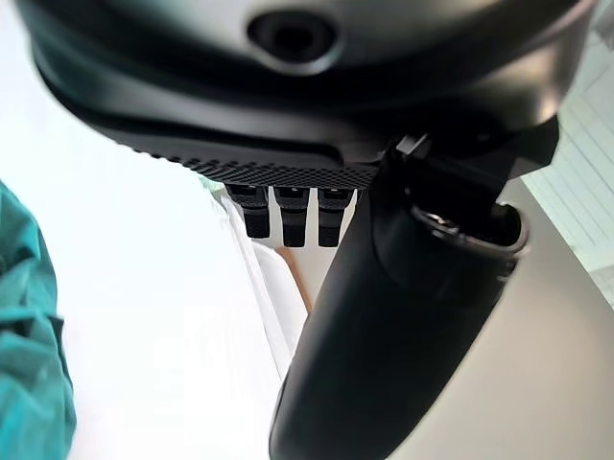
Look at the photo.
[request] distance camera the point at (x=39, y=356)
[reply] Roughly 163 millimetres.
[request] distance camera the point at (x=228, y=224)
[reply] Roughly 1066 millimetres.
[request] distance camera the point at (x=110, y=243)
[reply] Roughly 365 millimetres.
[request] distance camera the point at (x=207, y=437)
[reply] Roughly 383 millimetres.
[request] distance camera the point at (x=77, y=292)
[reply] Roughly 283 millimetres.
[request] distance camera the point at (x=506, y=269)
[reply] Roughly 57 millimetres.
